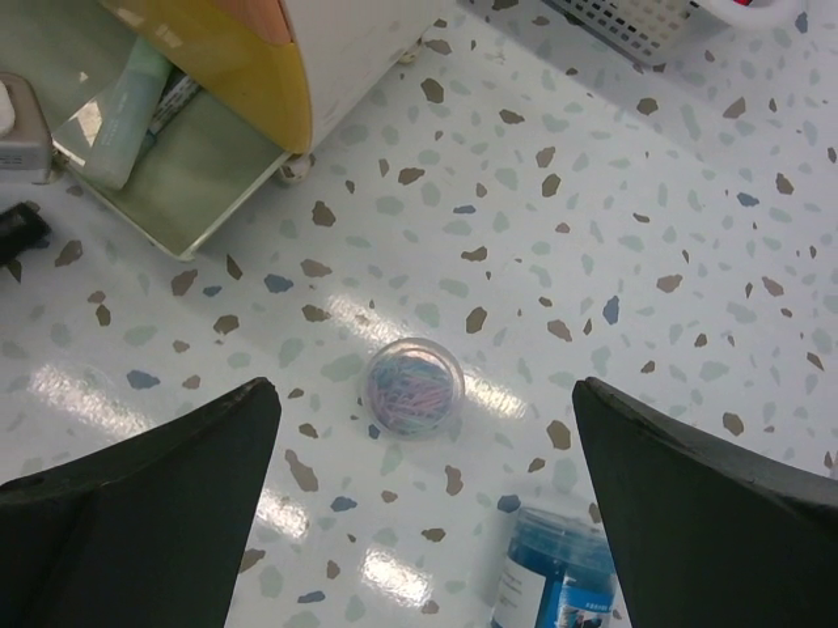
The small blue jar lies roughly 19.3 cm from the fingertips.
